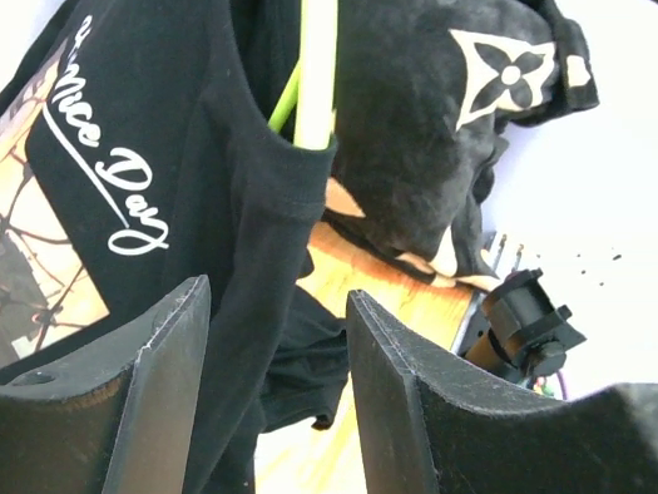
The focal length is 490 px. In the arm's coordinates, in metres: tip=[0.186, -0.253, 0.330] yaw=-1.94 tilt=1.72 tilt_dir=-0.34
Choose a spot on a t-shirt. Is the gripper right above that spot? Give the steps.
T-shirt: at (129, 173)
Spot straight below the gripper: (235, 399)
Offset right in the image ≈ -0.068 m
Offset up in the image ≈ 0.113 m
Image right, in the arm's axes = (cos(yaw), sin(yaw)) = (cos(-1.94), sin(-1.94)) = (-0.361, -0.933)
Image up, in the arm's axes = (-sin(yaw), cos(yaw)) = (0.933, -0.361)
Move = offset right × image right + offset up × image up = -0.068 × (-0.361, -0.933) + 0.113 × (0.933, -0.361) = (0.130, 0.023) m
New position = tip + move = (0.186, -0.253) + (0.130, 0.023) = (0.316, -0.230) m
Length of the move = √(0.130² + 0.023²) = 0.132 m
Lined up (within 0.02 m)? 0.132 ≥ 0.02, so no
